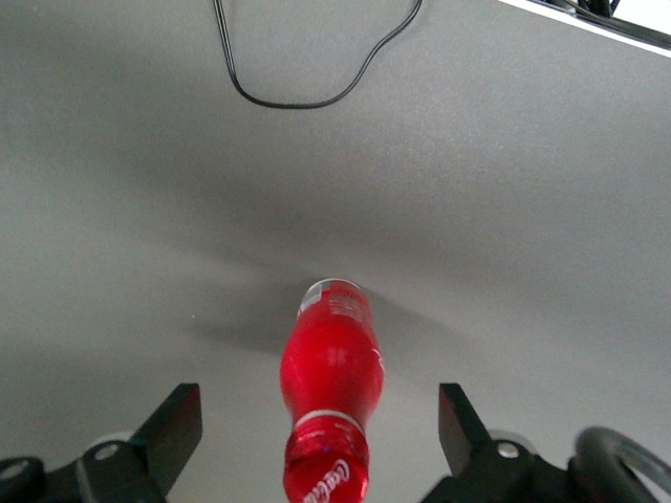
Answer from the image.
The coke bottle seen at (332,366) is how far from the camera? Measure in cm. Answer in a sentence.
Along the camera's viewing axis, the coke bottle seen at (332,366) is 16.7 centimeters out.
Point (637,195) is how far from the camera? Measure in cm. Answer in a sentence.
Along the camera's viewing axis, point (637,195) is 29.4 centimeters out.
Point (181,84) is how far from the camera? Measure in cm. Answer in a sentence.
Along the camera's viewing axis, point (181,84) is 27.8 centimeters out.
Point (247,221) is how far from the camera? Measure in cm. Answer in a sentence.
Along the camera's viewing axis, point (247,221) is 29.3 centimeters out.
